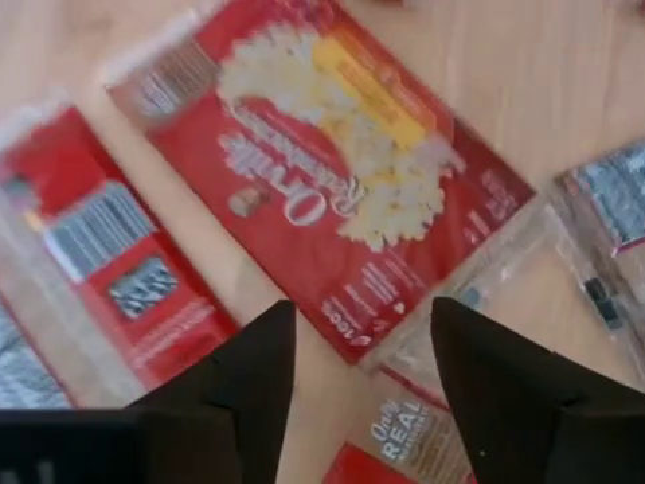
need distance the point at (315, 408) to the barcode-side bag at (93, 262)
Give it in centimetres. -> 10.7 cm
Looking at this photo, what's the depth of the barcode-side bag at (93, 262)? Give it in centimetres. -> 17.4 cm
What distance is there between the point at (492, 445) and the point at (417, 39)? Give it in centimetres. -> 18.7 cm
